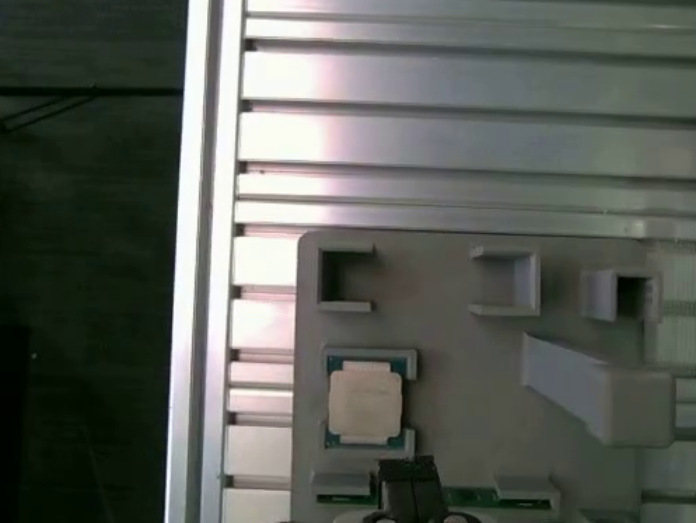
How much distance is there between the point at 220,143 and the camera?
36.2 cm

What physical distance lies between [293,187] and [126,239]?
3.250 ft

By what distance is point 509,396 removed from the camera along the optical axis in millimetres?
340

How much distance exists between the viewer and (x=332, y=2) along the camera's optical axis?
0.36 metres

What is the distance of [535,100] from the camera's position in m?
0.35

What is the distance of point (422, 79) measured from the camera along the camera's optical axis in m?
0.36

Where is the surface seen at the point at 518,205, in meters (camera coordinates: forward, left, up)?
(0.351, -0.109, 0.036)

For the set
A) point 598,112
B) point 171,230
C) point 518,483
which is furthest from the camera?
point 171,230

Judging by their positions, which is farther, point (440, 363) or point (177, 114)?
point (177, 114)

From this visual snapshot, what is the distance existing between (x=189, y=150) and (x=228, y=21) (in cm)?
8.8

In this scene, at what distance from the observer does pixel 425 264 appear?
0.35m

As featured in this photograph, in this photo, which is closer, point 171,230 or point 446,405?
point 446,405

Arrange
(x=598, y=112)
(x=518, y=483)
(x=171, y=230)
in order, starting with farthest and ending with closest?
(x=171, y=230) > (x=598, y=112) > (x=518, y=483)

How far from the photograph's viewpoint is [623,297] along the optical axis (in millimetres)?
327

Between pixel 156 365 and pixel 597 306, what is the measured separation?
1079 mm

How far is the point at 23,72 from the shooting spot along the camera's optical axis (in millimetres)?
1284

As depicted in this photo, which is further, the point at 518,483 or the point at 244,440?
the point at 244,440

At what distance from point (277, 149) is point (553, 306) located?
0.659 ft

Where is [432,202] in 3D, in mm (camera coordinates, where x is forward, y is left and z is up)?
(354, -54, 38)

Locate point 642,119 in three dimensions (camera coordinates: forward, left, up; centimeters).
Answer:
(35.1, -19.1, 9.2)

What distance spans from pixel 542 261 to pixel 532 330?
4.3 centimetres

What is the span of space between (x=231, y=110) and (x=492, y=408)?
251 millimetres

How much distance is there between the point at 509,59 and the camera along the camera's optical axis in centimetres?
35.4
